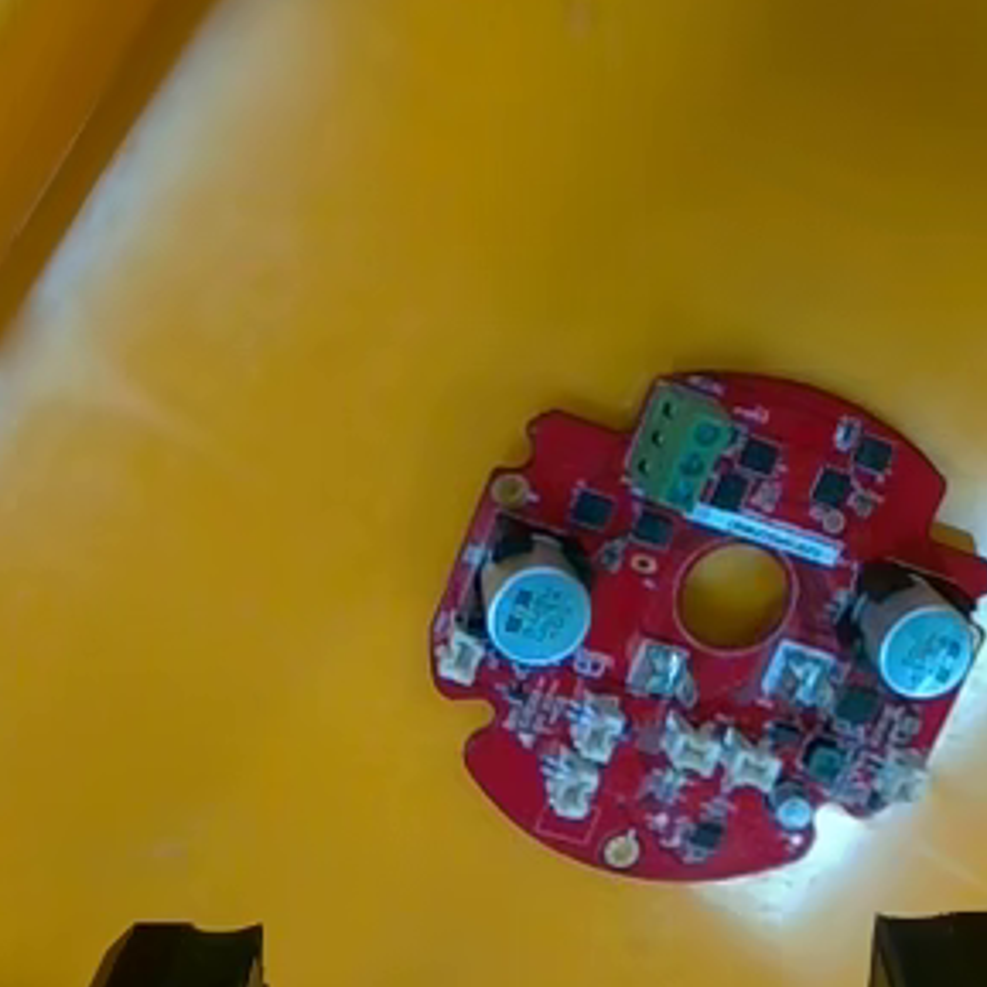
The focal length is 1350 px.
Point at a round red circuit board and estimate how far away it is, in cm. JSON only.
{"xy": [712, 626], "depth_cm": 22.5}
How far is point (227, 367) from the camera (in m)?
0.208
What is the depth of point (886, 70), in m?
0.200
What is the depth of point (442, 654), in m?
0.212
